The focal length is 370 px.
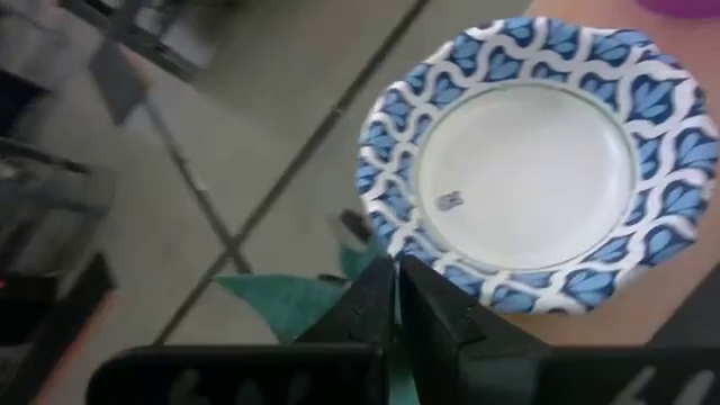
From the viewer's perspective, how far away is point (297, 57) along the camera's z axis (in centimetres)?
188.9

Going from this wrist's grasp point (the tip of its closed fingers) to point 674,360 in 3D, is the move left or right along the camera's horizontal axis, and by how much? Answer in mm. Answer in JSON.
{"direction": "right", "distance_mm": 20}

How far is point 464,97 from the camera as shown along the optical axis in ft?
0.833

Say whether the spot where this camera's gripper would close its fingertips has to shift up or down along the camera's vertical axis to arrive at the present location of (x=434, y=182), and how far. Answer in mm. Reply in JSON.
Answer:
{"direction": "up", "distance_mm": 36}

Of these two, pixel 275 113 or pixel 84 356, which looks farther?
pixel 84 356

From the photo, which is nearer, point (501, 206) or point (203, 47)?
point (501, 206)

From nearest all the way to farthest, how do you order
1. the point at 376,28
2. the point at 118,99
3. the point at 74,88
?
the point at 376,28 < the point at 118,99 < the point at 74,88

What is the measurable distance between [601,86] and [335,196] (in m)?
1.300

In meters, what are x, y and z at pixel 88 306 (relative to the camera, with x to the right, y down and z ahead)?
(-1.734, 0.630, 2.274)

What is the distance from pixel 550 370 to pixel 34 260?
3.446 meters

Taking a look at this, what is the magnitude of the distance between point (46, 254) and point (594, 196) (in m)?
3.404

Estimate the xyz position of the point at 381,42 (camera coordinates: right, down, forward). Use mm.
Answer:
(83, -730, 1613)

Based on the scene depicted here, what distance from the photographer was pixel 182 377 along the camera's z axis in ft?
0.116

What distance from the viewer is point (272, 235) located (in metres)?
1.625

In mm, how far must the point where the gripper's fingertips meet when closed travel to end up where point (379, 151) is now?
138

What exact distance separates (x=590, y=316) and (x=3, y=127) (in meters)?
4.718

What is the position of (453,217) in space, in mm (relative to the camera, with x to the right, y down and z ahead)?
(62, 8, 248)

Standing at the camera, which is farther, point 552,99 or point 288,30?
point 288,30

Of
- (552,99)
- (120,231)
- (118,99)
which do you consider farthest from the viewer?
(118,99)

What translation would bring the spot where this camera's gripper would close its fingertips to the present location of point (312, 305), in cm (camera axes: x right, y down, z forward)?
(-4.9, 5.5, 16.5)

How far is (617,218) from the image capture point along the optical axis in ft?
0.672

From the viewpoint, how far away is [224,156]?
197.4 cm

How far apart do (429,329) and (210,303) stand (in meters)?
1.835

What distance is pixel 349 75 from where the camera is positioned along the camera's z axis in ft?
5.436

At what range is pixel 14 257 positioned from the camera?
2.450 meters

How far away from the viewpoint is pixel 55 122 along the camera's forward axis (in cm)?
337.8

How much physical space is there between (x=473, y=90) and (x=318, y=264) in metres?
1.258
